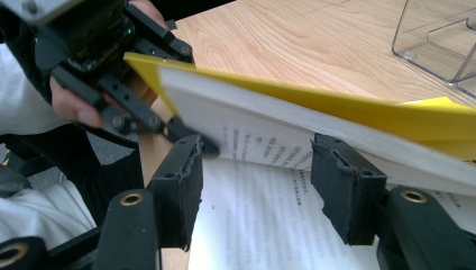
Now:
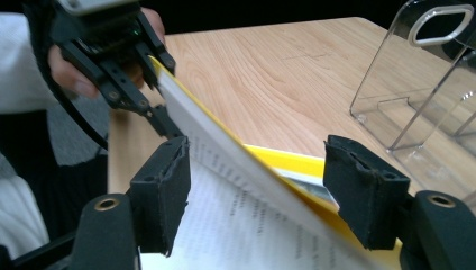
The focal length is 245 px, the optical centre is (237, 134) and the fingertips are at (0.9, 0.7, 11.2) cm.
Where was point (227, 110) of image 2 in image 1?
[250, 77]
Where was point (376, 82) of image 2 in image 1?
[420, 13]
